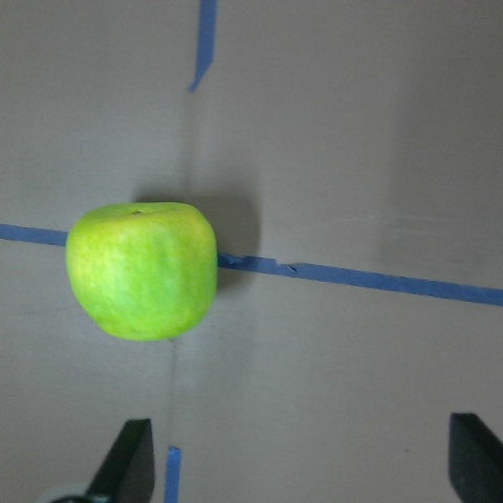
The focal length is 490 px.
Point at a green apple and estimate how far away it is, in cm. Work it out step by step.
Position in the image: (141, 259)
Opposite edges: (67, 271), (216, 271)
Size in pixels = 216 - 67 = 149 px
Actual size: about 7.5 cm
Distance = focal length * actual size / size in pixels = 490 * 7.5 / 149 = 24.7 cm
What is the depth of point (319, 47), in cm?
26.1
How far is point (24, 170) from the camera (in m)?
0.299
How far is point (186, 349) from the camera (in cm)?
30.9
